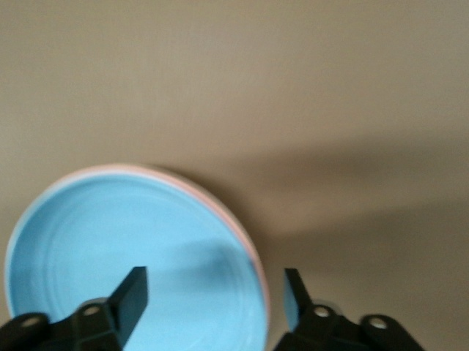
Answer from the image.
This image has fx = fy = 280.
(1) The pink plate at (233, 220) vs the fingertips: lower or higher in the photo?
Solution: Higher
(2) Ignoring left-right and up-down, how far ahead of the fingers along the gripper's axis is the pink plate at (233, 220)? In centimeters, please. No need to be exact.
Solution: 4 centimeters
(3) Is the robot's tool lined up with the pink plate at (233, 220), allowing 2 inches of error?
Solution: Yep
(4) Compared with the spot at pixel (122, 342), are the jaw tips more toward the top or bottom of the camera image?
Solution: Top
